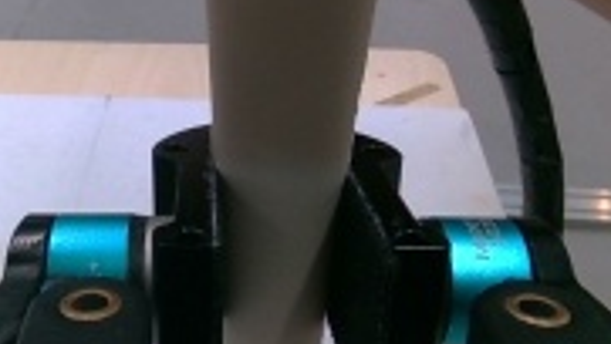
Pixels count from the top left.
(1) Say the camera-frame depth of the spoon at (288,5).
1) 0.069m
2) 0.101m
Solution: 1
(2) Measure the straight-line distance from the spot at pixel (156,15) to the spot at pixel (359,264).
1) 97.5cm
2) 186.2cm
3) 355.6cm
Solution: 2
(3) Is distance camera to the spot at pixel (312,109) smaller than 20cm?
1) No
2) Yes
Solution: 2
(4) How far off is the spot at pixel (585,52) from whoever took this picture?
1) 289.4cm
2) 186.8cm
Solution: 2
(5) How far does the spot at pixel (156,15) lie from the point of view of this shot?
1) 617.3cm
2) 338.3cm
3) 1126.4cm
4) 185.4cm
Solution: 4
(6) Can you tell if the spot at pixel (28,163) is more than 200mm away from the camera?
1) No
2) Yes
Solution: 2
